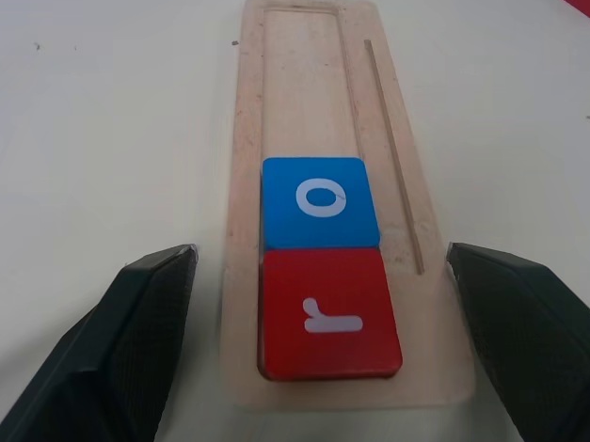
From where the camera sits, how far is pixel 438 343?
0.305 feet

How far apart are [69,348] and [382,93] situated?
12.9cm

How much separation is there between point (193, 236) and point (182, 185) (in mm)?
20

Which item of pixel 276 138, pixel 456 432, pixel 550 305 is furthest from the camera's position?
pixel 276 138

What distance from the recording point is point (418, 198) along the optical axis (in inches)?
4.64

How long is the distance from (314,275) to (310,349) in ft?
0.058

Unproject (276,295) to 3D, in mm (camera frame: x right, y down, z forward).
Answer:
(-4, 17, 87)

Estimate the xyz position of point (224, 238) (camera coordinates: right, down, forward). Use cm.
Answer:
(-2.1, 0.5, 11.2)

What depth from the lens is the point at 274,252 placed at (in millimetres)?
93

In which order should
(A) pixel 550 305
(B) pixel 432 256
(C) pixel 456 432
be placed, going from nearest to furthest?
(A) pixel 550 305, (C) pixel 456 432, (B) pixel 432 256

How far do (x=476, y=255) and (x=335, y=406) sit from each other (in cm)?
4.8

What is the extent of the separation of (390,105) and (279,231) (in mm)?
75

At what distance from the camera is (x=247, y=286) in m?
0.096

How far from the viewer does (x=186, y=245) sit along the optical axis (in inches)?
3.82

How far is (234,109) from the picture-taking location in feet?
0.432

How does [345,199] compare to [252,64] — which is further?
[252,64]

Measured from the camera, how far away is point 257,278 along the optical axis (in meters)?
0.097

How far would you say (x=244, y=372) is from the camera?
85 millimetres

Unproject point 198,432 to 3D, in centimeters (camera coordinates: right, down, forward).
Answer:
(-2.2, 4.8, 8.3)

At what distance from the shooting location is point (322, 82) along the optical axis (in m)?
0.146

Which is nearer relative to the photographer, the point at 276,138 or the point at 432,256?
the point at 432,256

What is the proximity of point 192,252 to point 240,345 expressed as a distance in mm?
27
